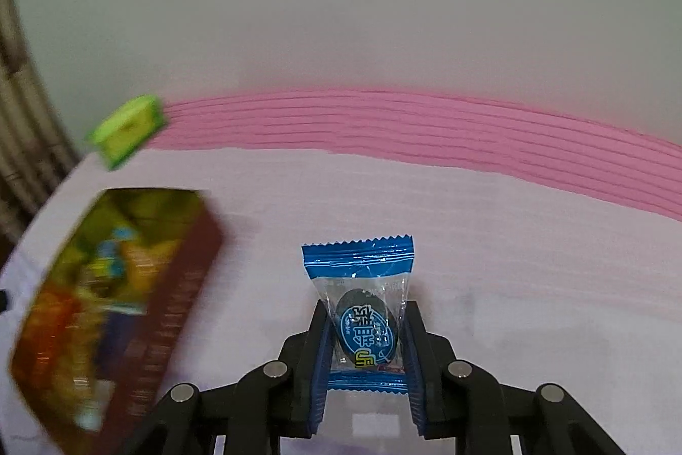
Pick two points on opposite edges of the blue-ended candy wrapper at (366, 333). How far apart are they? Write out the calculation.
True size ≈ 5.7 cm
Edges: (357, 240), (372, 389)
Size in the image = √((372 − 357)² + (389 − 240)²) = 150 px
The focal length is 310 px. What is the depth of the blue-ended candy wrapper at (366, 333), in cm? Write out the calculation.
Distance = focal length × true size ÷ size in the image = 310 × 5.7 ÷ 150 = 11.8 cm
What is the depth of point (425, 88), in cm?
35.8
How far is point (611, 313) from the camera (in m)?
0.185
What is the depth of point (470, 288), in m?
0.209
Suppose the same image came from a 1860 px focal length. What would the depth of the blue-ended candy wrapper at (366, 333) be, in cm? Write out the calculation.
Distance = focal length × true size ÷ size in the image = 1860 × 5.7 ÷ 150 = 70.7 cm
